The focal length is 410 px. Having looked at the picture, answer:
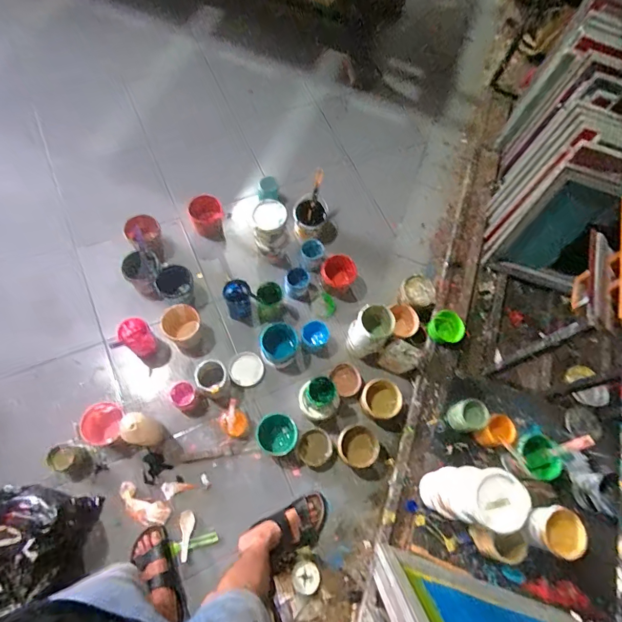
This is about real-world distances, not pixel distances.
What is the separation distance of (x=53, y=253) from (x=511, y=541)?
180.3cm

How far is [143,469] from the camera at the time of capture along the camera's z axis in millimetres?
1276

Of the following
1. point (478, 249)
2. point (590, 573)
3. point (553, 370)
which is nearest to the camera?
point (590, 573)

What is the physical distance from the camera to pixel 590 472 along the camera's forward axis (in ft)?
3.440

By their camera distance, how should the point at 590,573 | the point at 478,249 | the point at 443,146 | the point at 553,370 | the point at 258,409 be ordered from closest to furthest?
the point at 590,573
the point at 553,370
the point at 258,409
the point at 478,249
the point at 443,146

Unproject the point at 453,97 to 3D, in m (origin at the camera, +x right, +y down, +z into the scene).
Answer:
(0.724, -1.085, 2.073)

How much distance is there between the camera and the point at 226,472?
1.310 m

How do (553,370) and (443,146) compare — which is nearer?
(553,370)

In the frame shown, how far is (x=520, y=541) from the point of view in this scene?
1.078 metres

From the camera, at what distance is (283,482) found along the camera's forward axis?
1.308 meters

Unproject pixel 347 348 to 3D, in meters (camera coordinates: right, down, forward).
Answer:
(0.130, 0.134, 1.454)

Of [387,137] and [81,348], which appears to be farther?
[387,137]

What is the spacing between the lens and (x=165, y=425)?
1331mm

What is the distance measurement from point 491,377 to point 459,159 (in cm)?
108.4

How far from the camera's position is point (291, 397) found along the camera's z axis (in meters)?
1.409

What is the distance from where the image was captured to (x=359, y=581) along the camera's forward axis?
123.6 cm

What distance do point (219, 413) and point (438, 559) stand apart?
0.787 metres

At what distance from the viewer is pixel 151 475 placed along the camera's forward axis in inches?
50.25

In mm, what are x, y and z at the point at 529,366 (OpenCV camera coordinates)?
(650, 164, 1215)

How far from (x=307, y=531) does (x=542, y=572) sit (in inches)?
24.93

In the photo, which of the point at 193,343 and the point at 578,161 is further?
the point at 193,343

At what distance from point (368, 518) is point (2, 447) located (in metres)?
1.147

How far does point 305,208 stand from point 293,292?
0.339 m
